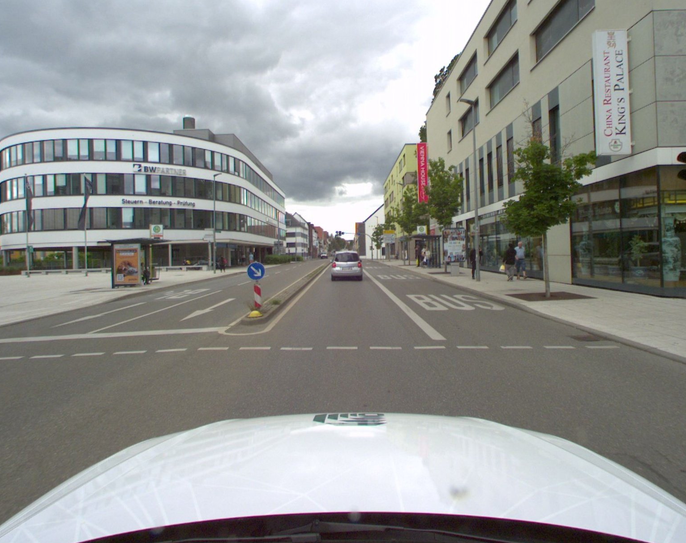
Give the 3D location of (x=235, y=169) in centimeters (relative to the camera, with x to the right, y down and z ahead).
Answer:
(-1421, -1341, 5696)

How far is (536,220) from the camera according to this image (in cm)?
1301

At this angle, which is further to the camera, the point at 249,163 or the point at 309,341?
the point at 249,163

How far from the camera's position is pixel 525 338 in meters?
7.66

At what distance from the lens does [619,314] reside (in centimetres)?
950

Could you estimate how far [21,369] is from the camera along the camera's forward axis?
248 inches

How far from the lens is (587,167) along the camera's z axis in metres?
13.0

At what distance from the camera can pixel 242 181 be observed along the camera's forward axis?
5874 centimetres

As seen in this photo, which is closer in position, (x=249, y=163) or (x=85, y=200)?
(x=85, y=200)

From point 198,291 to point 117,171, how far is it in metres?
34.8

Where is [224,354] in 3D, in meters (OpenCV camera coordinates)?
(-1.79, 1.22, 6.64)

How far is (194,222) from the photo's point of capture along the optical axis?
168 ft

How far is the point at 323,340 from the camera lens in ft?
24.8

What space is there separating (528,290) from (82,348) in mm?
12840

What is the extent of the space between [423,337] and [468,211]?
24128mm

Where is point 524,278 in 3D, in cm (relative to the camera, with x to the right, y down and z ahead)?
(820, 30, 1967)

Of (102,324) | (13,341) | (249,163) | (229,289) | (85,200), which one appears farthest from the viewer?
(249,163)

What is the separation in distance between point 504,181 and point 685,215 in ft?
36.2

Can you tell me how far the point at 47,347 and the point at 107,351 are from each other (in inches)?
66.4

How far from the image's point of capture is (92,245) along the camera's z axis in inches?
1821

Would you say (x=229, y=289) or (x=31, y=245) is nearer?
(x=229, y=289)

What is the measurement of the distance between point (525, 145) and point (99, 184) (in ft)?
153

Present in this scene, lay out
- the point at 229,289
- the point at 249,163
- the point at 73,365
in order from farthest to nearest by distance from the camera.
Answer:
the point at 249,163
the point at 229,289
the point at 73,365
